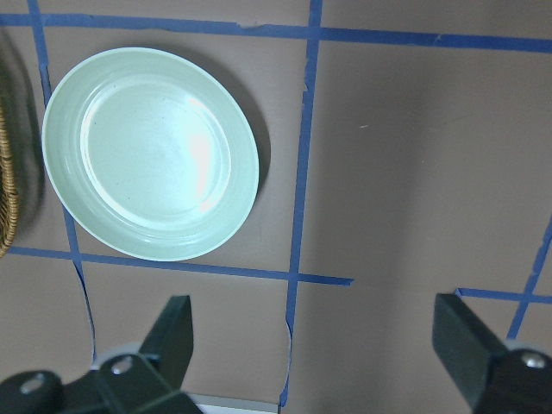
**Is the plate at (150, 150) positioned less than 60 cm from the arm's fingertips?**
Yes

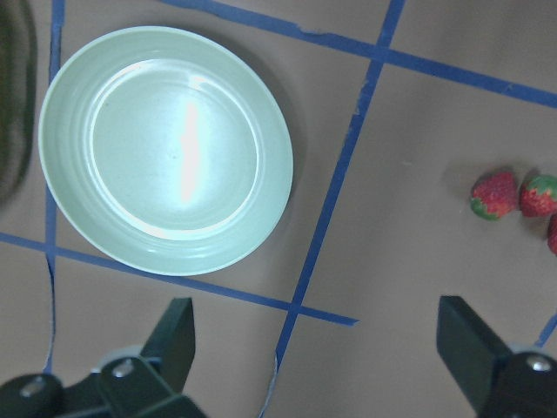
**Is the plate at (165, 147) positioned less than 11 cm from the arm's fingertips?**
No

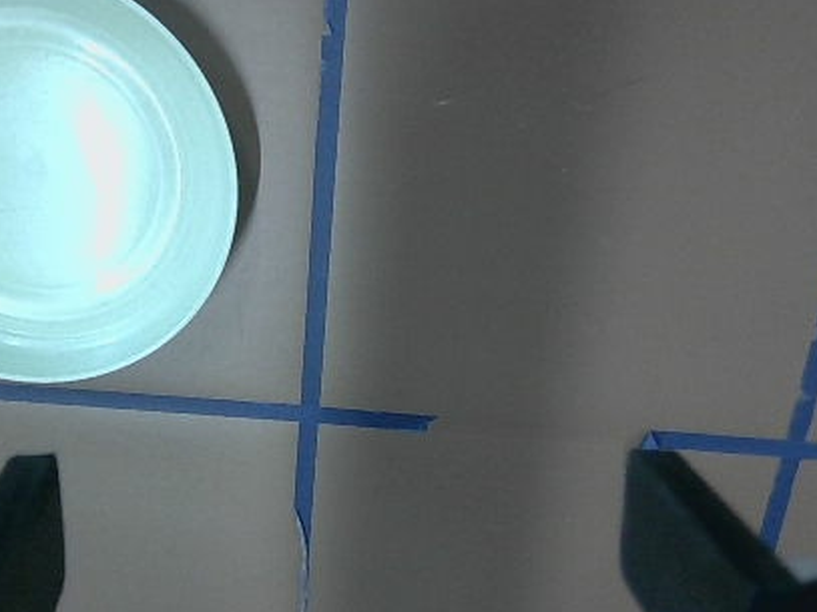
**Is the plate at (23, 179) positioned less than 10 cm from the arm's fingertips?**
No

